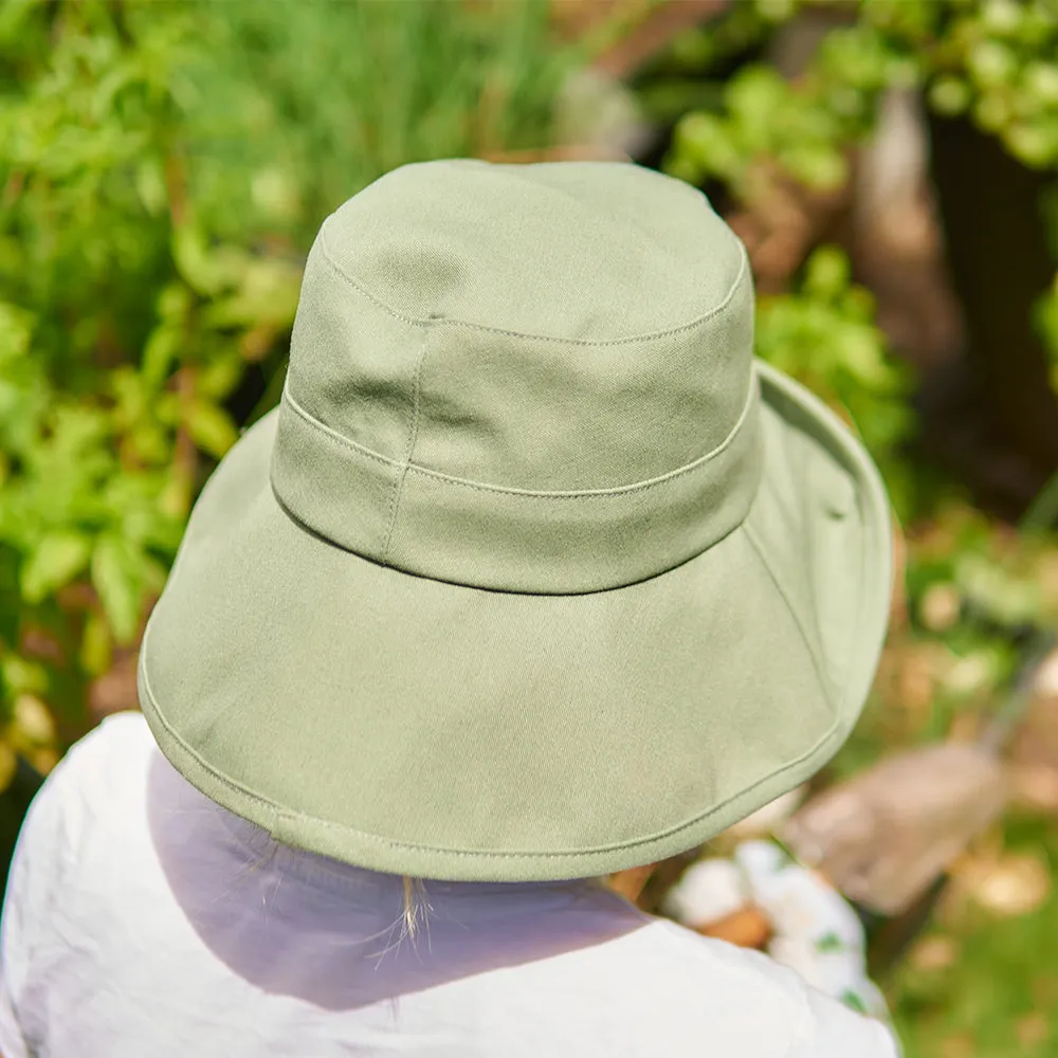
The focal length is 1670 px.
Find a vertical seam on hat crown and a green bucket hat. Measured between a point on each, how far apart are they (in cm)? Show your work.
Vertical seam on hat crown: pixel (407, 452), depth ≈ 67.2 cm
Green bucket hat: pixel (521, 542), depth ≈ 67.9 cm
Offset in the image plane ≈ 5.8 cm
Depth offset = 67.9 - 67.2 = 0.7 cm
Straight-line distance = √(offset in the image plane² + depth offset²) = √(5.8² + 0.7²) = 5.8 cm
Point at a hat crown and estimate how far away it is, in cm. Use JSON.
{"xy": [515, 347], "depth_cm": 65.4}
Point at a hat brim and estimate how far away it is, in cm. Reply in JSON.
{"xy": [521, 676], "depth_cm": 68.0}
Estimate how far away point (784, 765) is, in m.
0.732
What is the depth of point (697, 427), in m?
0.708
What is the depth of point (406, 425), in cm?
67.1
